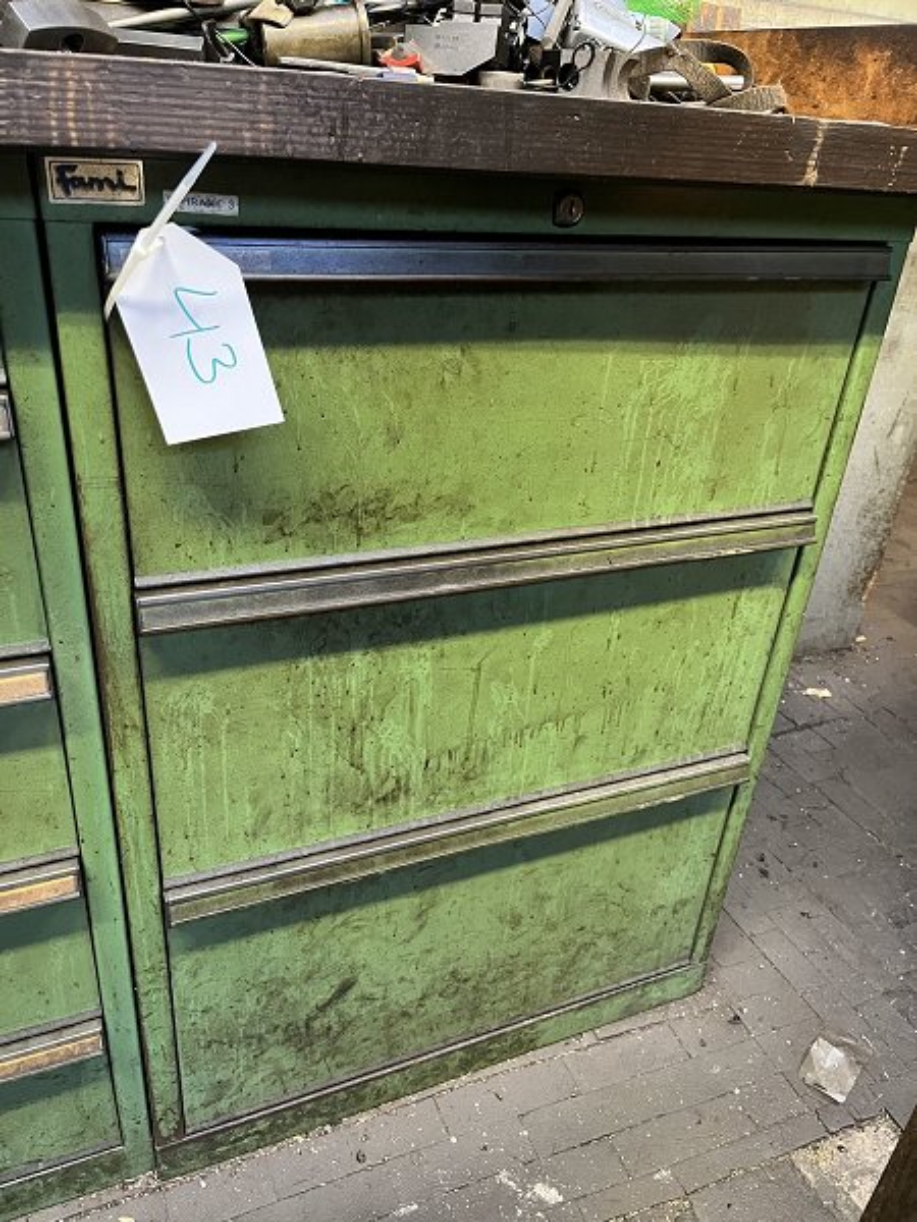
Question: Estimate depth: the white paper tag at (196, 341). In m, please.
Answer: Close to 0.849 m.

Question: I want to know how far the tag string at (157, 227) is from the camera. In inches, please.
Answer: 31.8 in from the camera.

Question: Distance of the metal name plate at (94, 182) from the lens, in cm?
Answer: Around 80.7 cm.

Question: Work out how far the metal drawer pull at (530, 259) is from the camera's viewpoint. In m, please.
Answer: It's about 0.936 m away.

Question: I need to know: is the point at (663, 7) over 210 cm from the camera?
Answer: No.

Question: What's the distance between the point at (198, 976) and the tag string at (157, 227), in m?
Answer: Best guess: 0.626 m.

